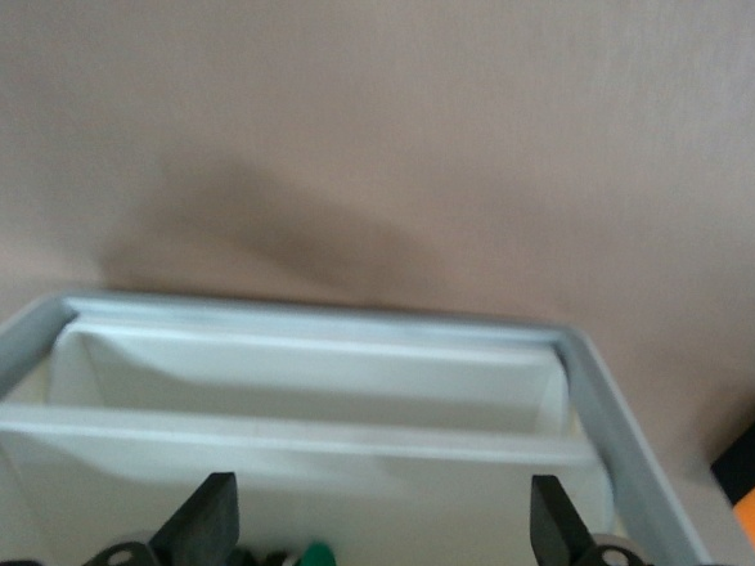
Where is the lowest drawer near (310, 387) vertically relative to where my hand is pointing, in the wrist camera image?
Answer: up: 1.2 cm
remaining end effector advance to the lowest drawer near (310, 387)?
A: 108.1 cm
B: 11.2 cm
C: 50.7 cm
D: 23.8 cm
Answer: B: 11.2 cm
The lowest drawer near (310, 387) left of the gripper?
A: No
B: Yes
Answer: B: Yes
